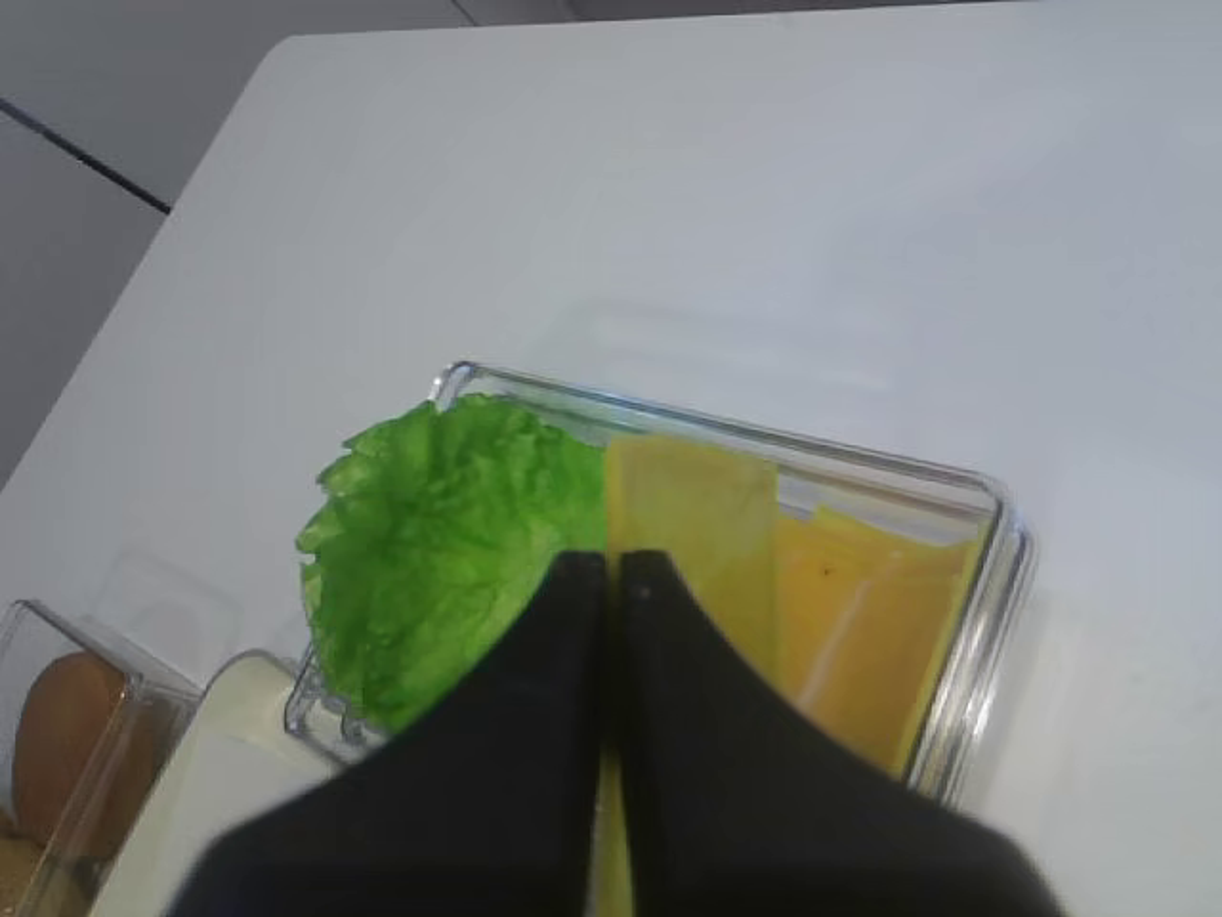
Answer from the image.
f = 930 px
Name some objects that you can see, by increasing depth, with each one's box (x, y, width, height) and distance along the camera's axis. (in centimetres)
- clear plastic tray: [284, 363, 749, 439]; 22.7 cm
- green lettuce leaf: [296, 395, 309, 337]; 30.9 cm
- clear plastic container: [0, 600, 197, 317]; 41.7 cm
- brown patty: [13, 651, 144, 207]; 42.9 cm

